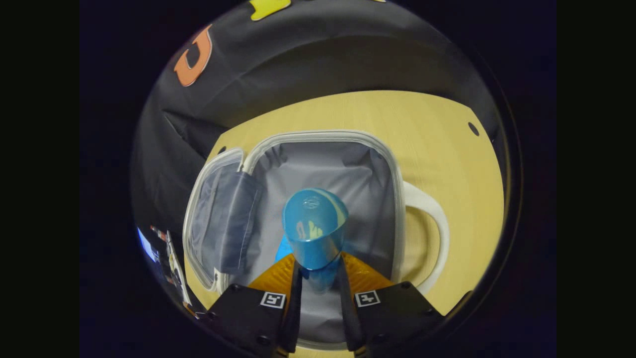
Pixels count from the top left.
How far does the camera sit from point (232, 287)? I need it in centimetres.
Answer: 7 cm
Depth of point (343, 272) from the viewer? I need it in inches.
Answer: 4 in
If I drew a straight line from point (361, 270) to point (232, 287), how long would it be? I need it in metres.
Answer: 0.09 m
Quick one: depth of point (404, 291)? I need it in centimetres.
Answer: 6 cm
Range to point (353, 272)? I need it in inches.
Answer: 4 in
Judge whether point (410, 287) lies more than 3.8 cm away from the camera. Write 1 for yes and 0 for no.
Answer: 1
